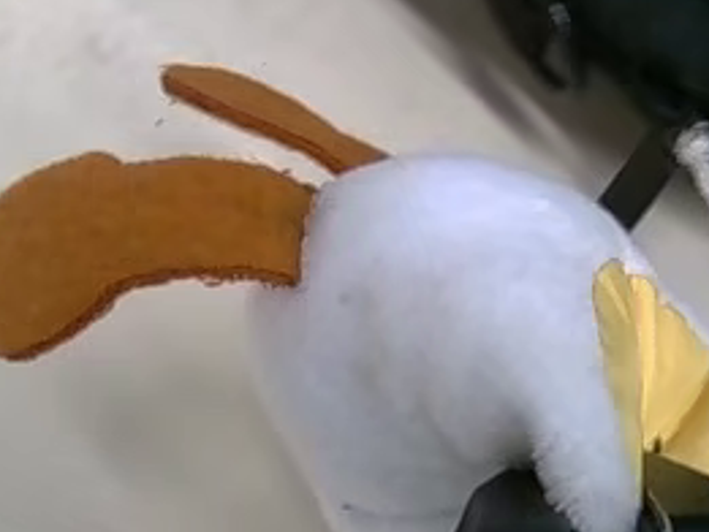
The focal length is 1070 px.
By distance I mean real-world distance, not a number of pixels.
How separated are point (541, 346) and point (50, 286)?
5.6cm

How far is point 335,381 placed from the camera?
10.3 centimetres

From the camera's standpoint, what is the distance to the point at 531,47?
17.9 centimetres

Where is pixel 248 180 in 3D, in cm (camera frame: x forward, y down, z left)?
(11.0, -0.8, 1.0)

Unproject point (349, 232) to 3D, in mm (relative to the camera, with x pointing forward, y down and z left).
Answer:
(102, -3, 0)

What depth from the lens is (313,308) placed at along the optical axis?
104 mm

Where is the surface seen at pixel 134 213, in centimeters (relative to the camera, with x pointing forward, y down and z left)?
(11.1, -0.5, 2.2)

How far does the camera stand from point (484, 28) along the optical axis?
0.182 meters

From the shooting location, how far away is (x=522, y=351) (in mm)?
84

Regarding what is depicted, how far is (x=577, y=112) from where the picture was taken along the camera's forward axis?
6.81 inches

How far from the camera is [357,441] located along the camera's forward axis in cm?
10.3

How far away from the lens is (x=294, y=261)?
105 millimetres

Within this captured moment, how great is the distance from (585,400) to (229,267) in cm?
4.0

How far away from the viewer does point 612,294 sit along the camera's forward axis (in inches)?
3.50

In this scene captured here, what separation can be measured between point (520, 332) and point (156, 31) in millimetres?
122
